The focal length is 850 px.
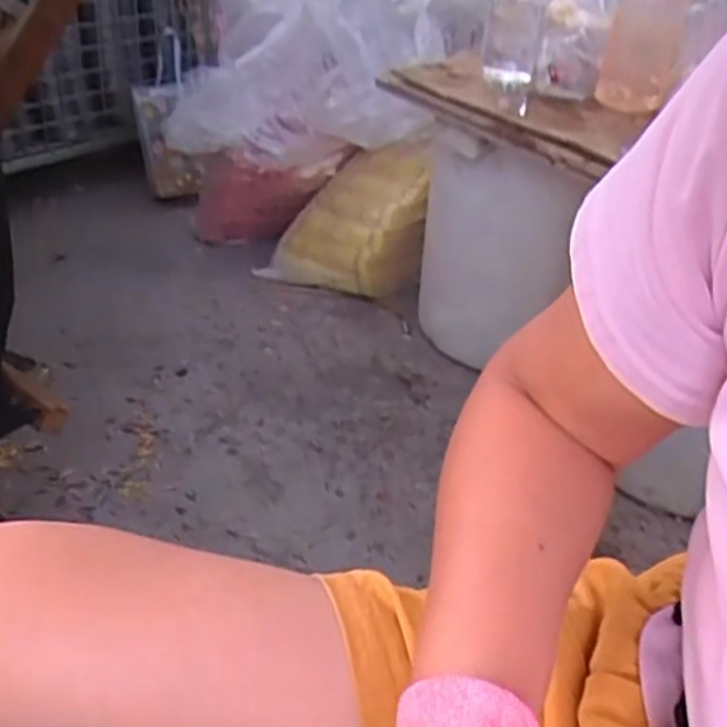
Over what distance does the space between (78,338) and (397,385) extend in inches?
20.96

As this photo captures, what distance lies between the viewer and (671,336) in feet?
0.95

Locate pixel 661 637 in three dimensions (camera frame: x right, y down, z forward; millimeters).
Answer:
(138, 127, 401)

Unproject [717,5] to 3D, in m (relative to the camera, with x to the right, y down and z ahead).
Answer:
(0.425, -0.430, 1.028)

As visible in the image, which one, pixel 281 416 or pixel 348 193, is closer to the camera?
pixel 281 416

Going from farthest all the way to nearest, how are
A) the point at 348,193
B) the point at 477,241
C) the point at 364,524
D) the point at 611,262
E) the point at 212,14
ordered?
the point at 212,14, the point at 348,193, the point at 477,241, the point at 364,524, the point at 611,262

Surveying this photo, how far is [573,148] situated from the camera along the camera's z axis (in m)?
1.06

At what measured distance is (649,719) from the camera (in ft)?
1.21

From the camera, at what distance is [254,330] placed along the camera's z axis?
1480 mm

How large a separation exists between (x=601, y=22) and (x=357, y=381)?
65.4 centimetres

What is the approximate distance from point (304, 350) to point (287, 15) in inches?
21.55

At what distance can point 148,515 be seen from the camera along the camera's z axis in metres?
1.15

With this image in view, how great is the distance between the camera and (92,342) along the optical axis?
1.40 metres

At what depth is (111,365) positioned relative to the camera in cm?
137.4

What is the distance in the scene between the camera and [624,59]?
3.757 feet

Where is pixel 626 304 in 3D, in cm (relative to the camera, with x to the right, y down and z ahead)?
(9.5, -2.1, 30.9)

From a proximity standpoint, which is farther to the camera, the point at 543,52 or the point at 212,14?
the point at 212,14

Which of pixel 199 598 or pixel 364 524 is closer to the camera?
pixel 199 598

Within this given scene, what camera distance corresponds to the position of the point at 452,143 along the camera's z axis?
1.21m

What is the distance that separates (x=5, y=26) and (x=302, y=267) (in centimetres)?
61.3

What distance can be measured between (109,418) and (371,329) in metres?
0.47

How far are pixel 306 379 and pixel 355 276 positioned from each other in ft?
0.80

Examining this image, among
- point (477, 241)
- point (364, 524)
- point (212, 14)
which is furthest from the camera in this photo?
point (212, 14)
